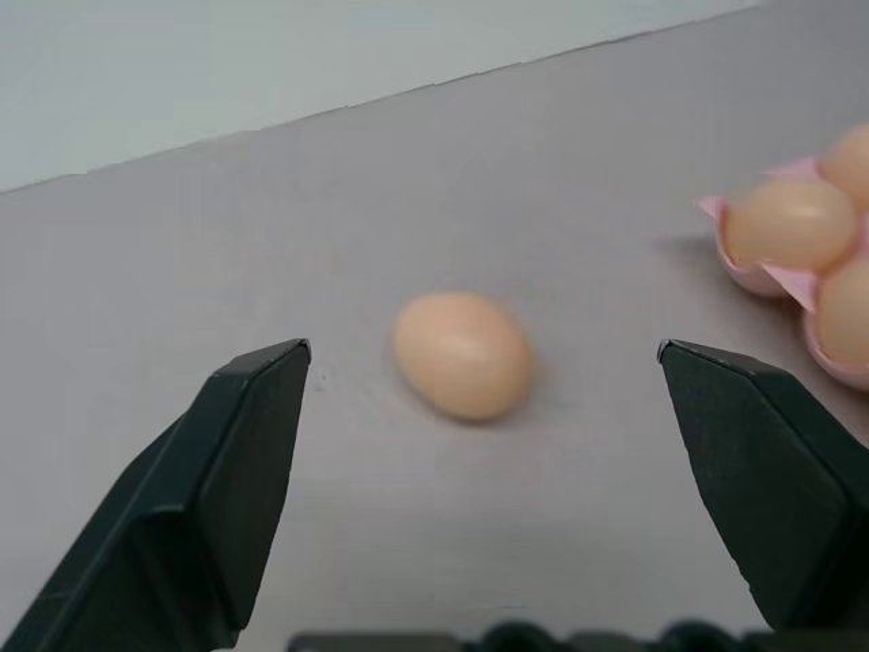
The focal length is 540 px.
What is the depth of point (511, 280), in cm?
21.7
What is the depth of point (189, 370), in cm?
19.6
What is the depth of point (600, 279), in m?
0.217
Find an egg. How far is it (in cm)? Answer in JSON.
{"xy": [463, 352], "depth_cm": 16.4}
